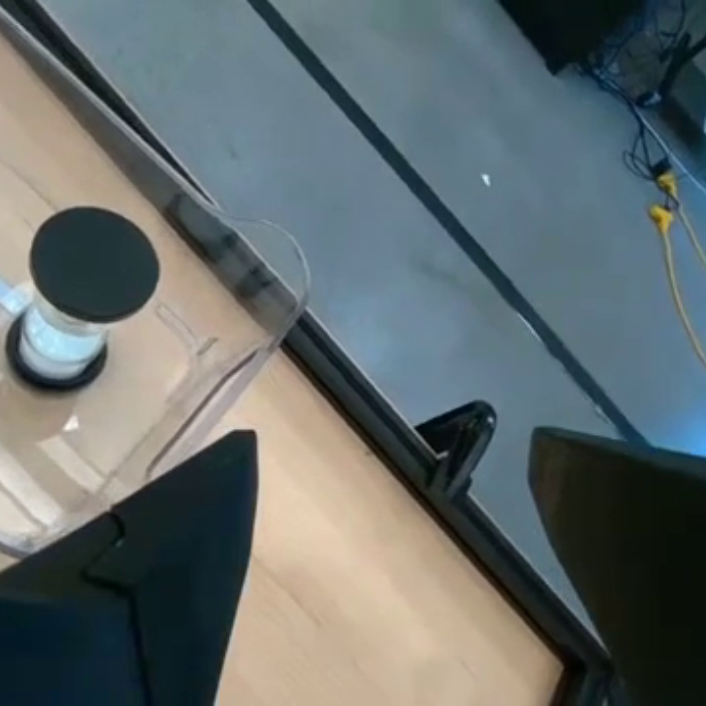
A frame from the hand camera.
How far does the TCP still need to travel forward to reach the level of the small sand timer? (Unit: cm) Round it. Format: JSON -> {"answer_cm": 14}
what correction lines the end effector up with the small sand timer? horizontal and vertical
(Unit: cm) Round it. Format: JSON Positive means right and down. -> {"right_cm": -10, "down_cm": 0}
